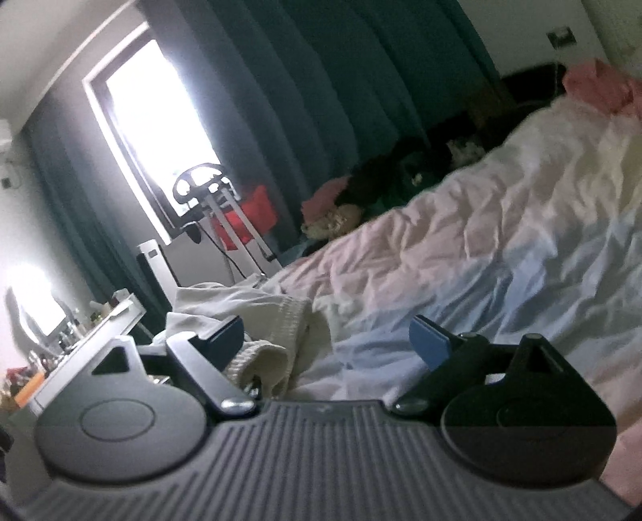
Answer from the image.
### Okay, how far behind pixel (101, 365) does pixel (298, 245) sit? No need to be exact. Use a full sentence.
In this image, pixel (298, 245) is behind pixel (101, 365) by roughly 146 centimetres.

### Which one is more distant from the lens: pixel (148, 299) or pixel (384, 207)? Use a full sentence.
In terms of distance to the camera, between pixel (148, 299) and pixel (384, 207) the larger belongs to pixel (148, 299).

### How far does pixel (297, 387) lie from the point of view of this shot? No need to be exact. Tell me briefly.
The distance between the lens and pixel (297, 387) is 34 centimetres.

